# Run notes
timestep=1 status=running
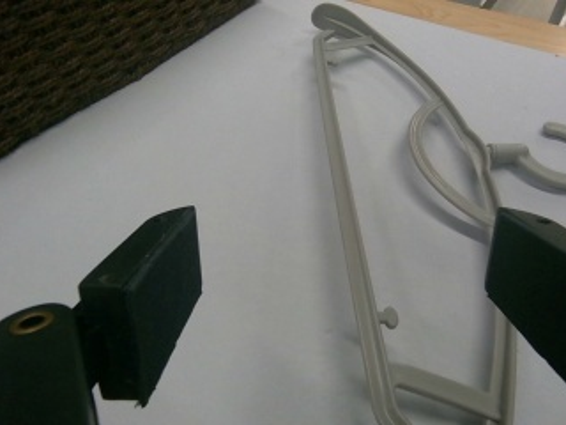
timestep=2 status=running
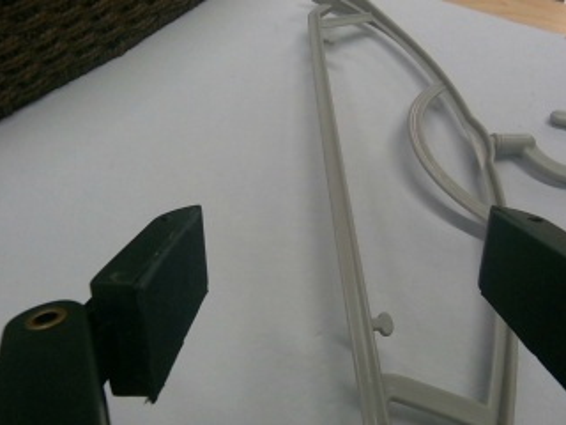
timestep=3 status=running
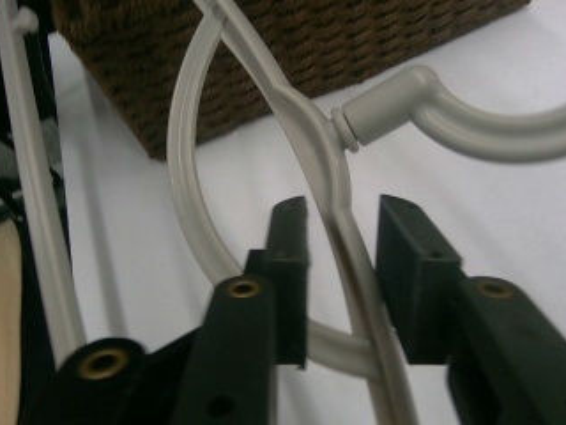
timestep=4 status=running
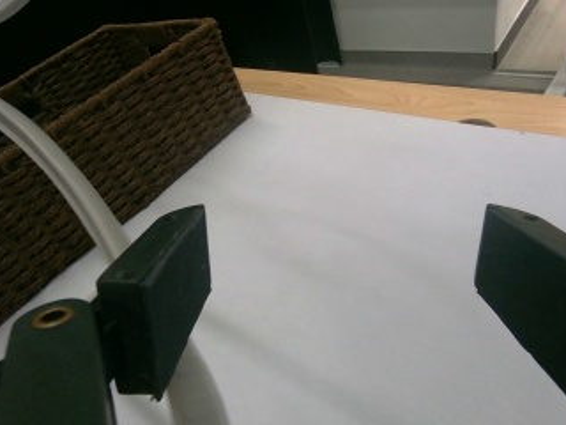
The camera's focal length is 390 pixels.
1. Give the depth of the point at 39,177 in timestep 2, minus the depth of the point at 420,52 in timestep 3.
-0.061 meters.
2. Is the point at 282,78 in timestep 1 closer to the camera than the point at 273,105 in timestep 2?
No.
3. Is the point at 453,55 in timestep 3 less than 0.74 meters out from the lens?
Yes.
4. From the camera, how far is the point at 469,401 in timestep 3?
0.064 meters.
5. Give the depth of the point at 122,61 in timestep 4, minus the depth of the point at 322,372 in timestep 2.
0.430 meters.
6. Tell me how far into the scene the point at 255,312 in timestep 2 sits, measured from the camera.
0.203 meters.
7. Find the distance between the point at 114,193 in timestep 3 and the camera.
0.318 meters.
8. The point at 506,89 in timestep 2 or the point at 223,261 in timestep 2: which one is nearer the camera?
The point at 223,261 in timestep 2.
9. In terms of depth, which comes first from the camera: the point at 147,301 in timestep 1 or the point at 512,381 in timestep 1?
The point at 147,301 in timestep 1.
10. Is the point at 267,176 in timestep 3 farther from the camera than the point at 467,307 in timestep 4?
Yes.
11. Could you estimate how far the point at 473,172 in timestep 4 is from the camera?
0.324 meters.
